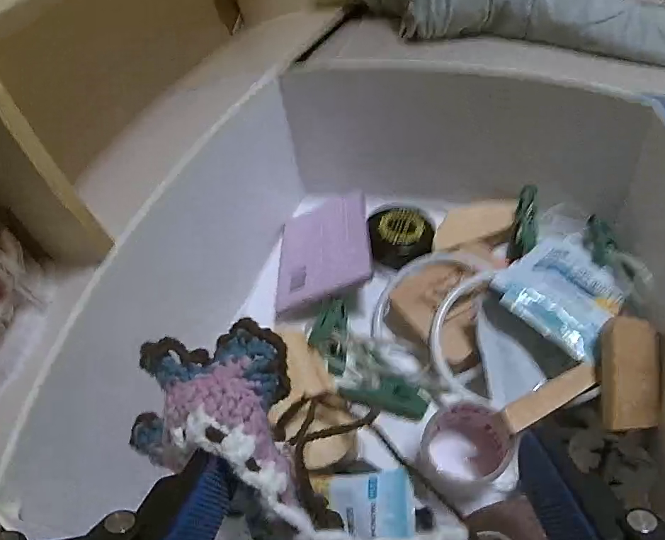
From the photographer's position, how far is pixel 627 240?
0.802 feet

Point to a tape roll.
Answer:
(466,447)

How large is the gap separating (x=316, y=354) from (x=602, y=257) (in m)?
0.187

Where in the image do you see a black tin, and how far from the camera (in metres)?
(400,235), 0.280 metres

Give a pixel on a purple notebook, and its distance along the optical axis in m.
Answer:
(321, 256), 0.279 m

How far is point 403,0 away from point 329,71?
0.443 meters

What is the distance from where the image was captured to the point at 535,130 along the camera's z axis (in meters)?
0.252

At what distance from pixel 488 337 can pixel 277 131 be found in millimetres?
199

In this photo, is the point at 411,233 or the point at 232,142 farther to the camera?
the point at 411,233

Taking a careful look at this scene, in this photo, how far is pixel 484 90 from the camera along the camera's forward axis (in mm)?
248

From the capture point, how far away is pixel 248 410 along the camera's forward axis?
10.2 cm

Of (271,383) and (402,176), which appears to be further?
(402,176)

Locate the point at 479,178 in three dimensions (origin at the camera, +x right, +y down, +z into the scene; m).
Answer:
(0.103, -0.067, 0.293)

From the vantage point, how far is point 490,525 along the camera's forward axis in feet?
0.442

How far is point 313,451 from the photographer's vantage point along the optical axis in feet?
0.619

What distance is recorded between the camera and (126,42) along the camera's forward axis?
1.923 ft

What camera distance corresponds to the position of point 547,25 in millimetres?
520

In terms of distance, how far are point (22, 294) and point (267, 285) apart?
0.245 metres

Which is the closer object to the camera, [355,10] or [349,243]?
[349,243]

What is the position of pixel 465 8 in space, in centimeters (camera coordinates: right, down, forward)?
(18.3, -39.5, 54.1)

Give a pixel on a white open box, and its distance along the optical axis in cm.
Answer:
(452, 132), 27.7 cm
